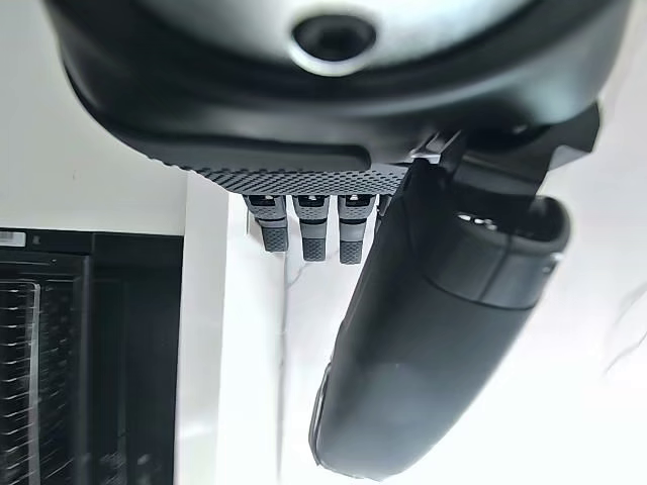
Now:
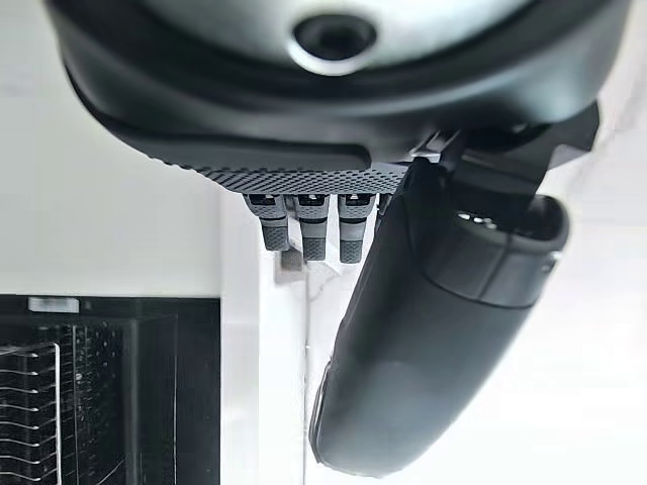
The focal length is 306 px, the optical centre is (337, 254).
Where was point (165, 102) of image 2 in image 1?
on the gripper
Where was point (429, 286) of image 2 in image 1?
on the gripper
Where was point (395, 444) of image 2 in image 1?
on the gripper
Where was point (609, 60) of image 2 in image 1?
on the gripper
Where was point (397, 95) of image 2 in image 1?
on the gripper
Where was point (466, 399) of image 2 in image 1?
on the gripper
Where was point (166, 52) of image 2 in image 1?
on the gripper
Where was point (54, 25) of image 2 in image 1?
on the gripper
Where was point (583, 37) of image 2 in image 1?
on the gripper
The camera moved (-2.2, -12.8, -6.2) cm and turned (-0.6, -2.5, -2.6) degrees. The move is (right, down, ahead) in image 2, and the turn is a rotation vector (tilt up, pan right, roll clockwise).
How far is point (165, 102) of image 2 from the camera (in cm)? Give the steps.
In image 1: it moves with the camera, so can't triangulate
Estimated depth ≈ 5.2 cm
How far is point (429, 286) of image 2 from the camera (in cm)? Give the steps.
In image 1: it moves with the camera, so can't triangulate
Estimated depth ≈ 6.1 cm
